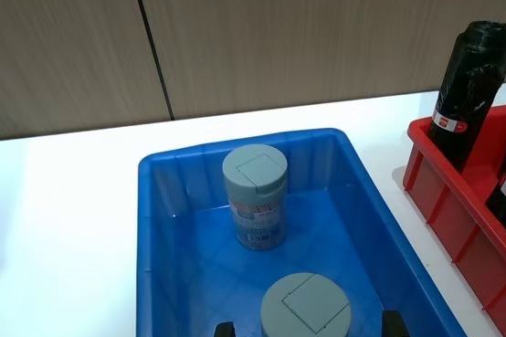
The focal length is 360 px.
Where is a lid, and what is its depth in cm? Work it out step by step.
Location: (305, 307)
Edge pixels: (261, 321), (350, 321)
Apparent size = 350 - 261 = 89 px
Physical size: about 4.5 cm
Distance = focal length * physical size / apparent size = 360 * 4.5 / 89 = 18.2 cm
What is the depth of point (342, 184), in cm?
32.2
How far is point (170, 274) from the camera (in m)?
0.272
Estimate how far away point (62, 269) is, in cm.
30.5
